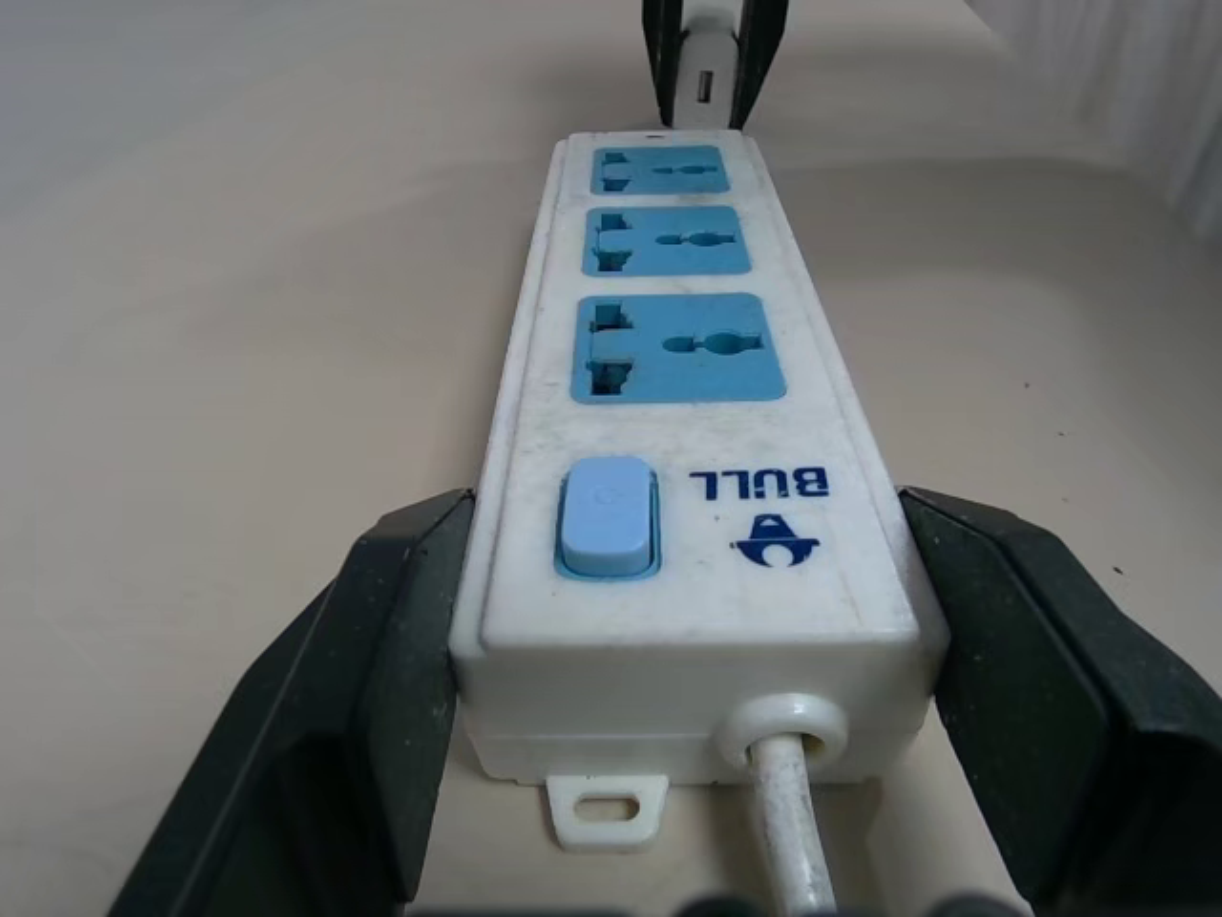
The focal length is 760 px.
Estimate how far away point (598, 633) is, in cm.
8.2
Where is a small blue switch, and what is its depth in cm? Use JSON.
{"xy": [608, 491], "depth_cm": 9.3}
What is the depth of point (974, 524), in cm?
7.9
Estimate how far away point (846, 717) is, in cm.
8.9
